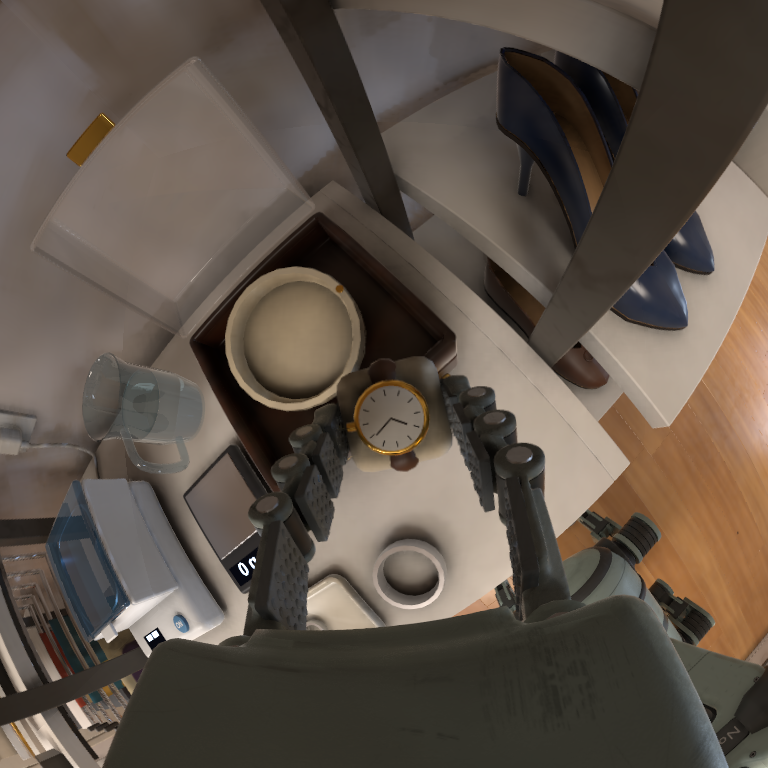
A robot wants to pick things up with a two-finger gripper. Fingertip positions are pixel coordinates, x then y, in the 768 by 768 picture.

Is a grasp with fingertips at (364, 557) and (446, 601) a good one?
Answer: Yes

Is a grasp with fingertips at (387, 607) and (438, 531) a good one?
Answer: Yes

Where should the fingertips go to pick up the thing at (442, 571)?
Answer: [[368, 552], [455, 587]]

